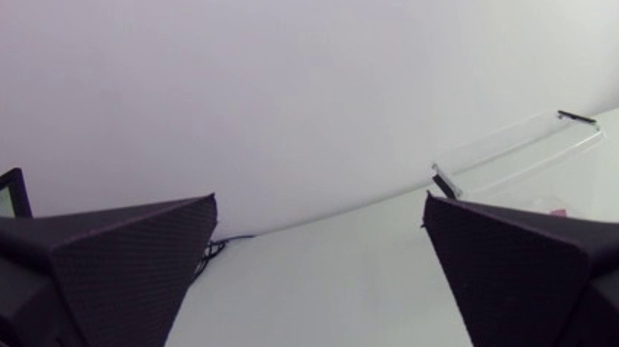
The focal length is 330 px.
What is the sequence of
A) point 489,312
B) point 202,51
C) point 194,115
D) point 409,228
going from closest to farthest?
point 489,312, point 409,228, point 202,51, point 194,115

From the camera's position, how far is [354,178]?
857mm

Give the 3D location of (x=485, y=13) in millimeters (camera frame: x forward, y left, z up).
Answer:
(690, -456, 395)

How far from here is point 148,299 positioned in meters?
0.070

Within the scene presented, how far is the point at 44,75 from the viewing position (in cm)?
78.7

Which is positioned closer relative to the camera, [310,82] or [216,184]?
[310,82]

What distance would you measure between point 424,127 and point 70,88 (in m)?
1.036

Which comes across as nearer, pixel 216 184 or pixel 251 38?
pixel 251 38

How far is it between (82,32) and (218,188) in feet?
2.036

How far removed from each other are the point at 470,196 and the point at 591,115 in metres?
0.790

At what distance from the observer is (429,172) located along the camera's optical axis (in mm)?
844

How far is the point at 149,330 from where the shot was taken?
0.070m

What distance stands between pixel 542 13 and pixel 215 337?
1117mm

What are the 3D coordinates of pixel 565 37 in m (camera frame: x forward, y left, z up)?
(0.690, -0.752, 0.362)

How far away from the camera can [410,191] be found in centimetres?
85.4

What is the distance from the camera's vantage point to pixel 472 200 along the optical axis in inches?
16.37

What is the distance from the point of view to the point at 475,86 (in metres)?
0.758

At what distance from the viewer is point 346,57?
0.750 meters

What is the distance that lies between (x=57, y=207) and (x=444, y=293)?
1.209m

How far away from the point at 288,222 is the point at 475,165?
20.76 inches

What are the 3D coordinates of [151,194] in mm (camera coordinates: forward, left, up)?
(903, 466, -76)

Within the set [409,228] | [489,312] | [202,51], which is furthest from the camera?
[202,51]
